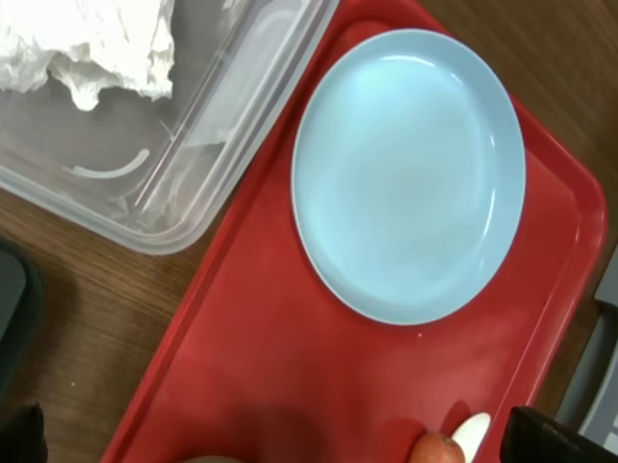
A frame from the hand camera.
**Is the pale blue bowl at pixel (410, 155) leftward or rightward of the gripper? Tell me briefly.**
Right.

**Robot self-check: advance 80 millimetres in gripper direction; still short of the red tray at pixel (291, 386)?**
Yep

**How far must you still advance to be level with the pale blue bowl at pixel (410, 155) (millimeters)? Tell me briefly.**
246 millimetres more.

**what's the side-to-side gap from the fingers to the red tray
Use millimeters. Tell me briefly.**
Looks like 10 millimetres to the right.

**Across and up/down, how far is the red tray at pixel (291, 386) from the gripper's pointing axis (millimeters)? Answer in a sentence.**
The gripper should go 10 millimetres to the right and 133 millimetres down.

